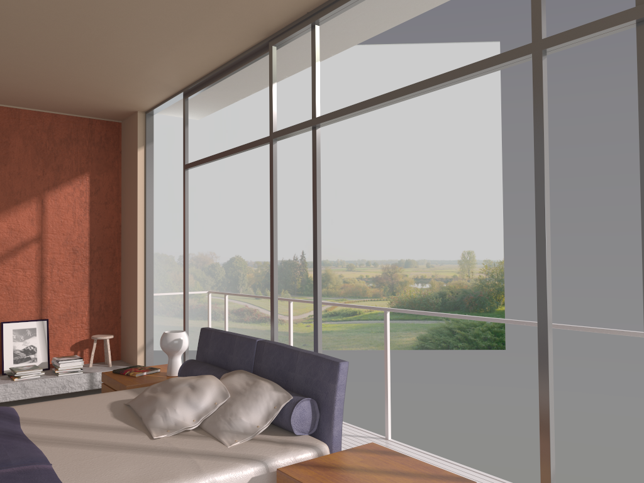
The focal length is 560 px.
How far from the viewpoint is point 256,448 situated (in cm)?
264

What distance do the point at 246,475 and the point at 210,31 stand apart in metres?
3.13

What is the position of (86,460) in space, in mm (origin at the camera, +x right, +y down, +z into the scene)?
(-1063, 989, 2517)

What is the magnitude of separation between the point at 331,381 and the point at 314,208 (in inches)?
52.7

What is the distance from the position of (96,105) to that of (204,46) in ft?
7.49

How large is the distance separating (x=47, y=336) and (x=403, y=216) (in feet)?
59.5

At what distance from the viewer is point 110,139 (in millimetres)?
6700

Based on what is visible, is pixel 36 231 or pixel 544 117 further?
pixel 36 231

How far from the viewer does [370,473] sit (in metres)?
2.36

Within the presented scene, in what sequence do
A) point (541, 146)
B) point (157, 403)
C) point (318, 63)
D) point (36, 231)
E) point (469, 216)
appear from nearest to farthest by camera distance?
point (541, 146) → point (157, 403) → point (318, 63) → point (36, 231) → point (469, 216)

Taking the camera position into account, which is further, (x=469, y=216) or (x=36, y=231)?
(x=469, y=216)

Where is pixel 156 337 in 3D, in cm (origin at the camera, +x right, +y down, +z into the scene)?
(-690, 401, 2333)

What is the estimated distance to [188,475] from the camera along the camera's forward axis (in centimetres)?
235

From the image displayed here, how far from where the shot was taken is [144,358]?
248 inches

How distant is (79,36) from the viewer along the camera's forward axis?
4.20m

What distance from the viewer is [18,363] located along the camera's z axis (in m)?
5.96

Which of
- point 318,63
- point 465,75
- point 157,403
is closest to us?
point 465,75

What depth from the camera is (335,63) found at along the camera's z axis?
76.6 ft

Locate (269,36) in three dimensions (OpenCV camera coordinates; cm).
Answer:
(-40, -156, 423)

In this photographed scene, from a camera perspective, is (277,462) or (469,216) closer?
(277,462)

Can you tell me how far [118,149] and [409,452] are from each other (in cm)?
490

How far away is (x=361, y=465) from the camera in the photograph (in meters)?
2.45

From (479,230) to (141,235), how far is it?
18628 millimetres
